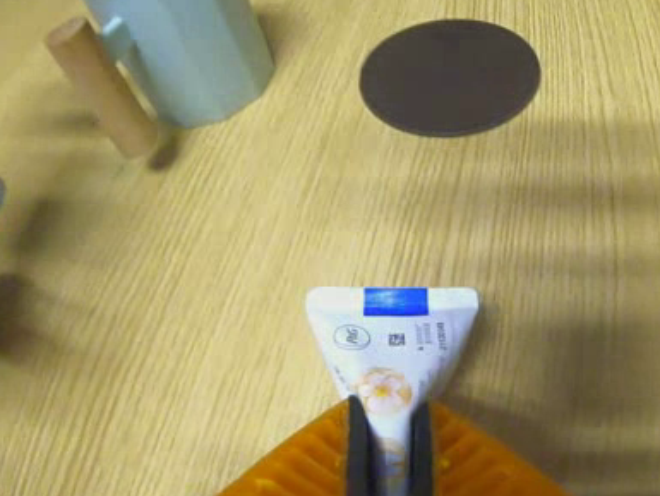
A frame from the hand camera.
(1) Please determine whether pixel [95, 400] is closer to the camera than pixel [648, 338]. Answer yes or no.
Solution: No
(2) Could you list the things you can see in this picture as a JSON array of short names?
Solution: ["white tube with a blue mark", "orange gripper with black fingertips", "dark round coaster", "light blue mug with a wooden handle", "wood-grain table"]
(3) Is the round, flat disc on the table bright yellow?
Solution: No, the disc is dark brown.
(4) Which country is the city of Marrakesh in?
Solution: Marrakesh is in Morocco.
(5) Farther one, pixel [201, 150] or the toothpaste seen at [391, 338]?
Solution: pixel [201, 150]
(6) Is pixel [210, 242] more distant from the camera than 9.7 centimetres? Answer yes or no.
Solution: Yes
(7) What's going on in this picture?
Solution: An orange gripper with black tips is holding a white tube above a wood-grain table, with a dark round disc and a light blue mug with a wooden handle farther back.
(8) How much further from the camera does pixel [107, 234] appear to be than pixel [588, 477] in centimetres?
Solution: 10.6
